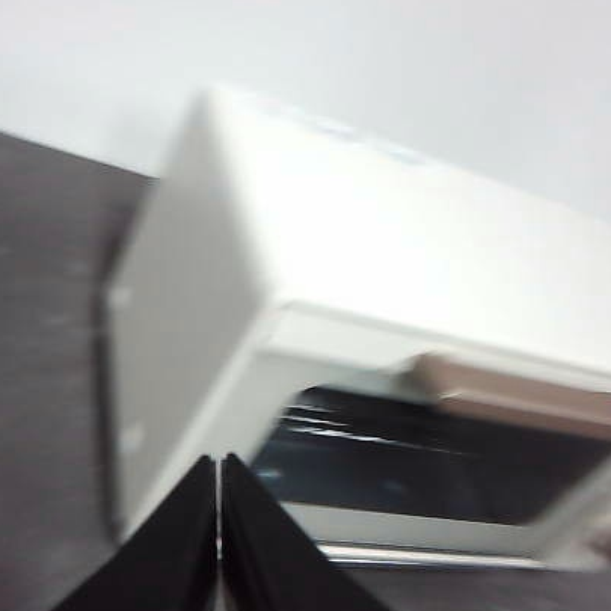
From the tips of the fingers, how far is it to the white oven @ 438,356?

About 0.205 m.

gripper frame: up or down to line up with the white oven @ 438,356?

Down.

